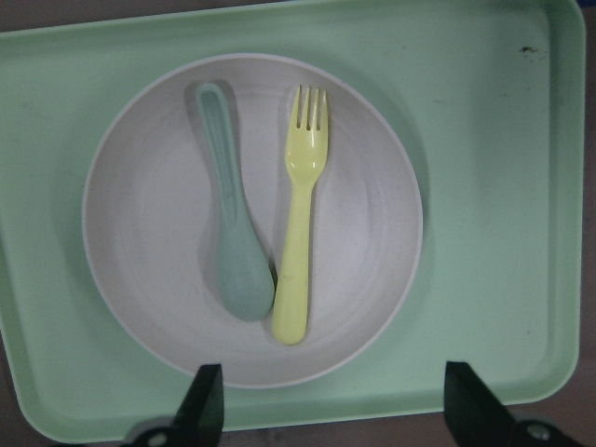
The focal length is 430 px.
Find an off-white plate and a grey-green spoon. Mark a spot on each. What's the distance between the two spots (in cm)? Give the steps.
Off-white plate: at (150, 204), depth ≈ 26.7 cm
Grey-green spoon: at (245, 279), depth ≈ 27.3 cm
Gap in the image plane ≈ 7.5 cm
Depth gap = 27.3 − 26.7 = 0.6 cm
Straight-line distance = √(gap in the image plane² + depth gap²) = √(7.5² + 0.6²) = 7.5 cm
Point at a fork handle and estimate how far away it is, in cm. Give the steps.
Location: (291, 304)
Edge pixels: (287, 344), (303, 185)
Span in the image = √((303 − 287)² + (344 − 185)²) = 160 px
Physical span ≈ 10.3 cm
Distance from the camera = focal length × physical span / span in the image = 430 × 10.3 / 160 = 27.7 cm
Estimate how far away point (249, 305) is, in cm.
27.9
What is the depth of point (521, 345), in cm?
29.4
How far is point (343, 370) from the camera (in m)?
0.295
